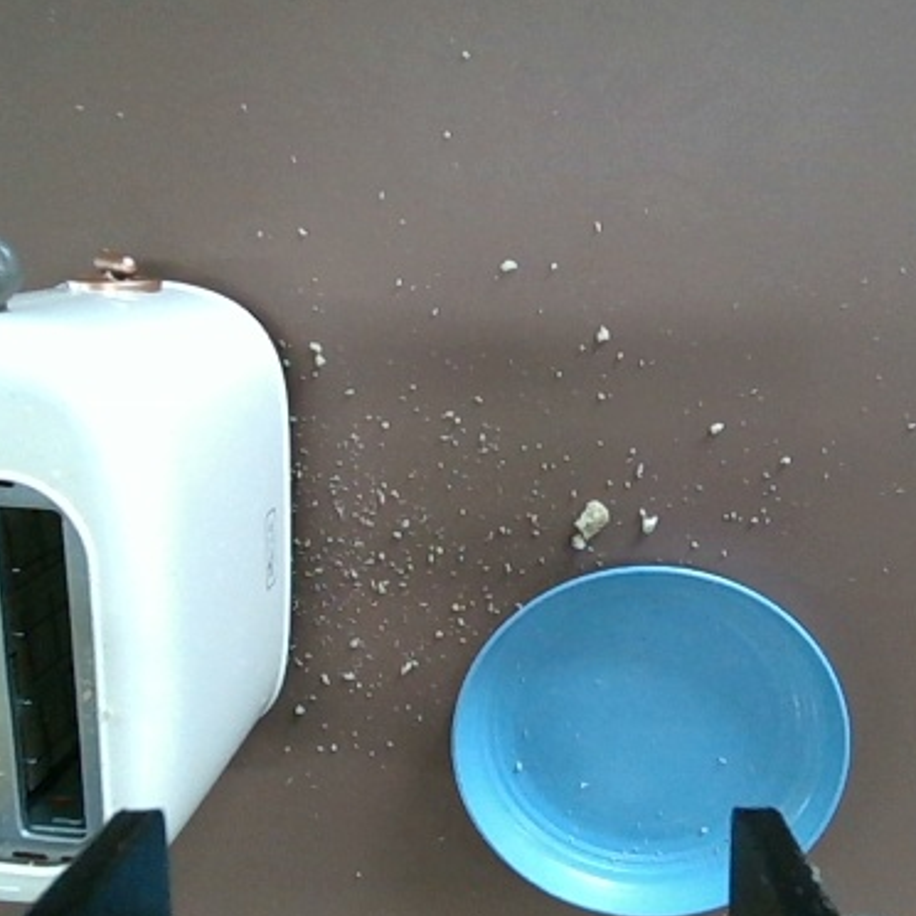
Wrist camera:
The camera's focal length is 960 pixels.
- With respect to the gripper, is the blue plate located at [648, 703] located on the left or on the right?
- right
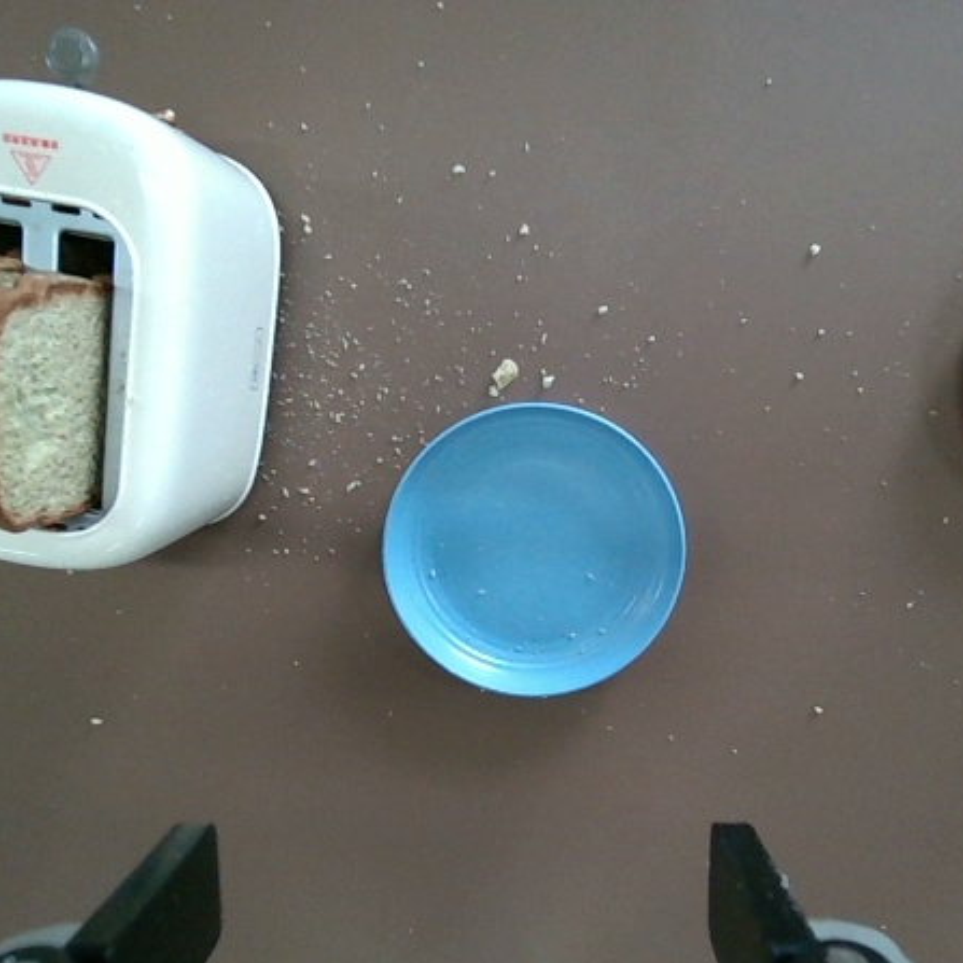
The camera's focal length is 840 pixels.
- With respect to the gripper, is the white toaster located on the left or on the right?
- left
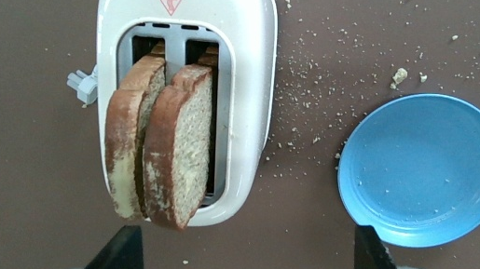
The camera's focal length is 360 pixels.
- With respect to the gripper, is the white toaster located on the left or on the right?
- left
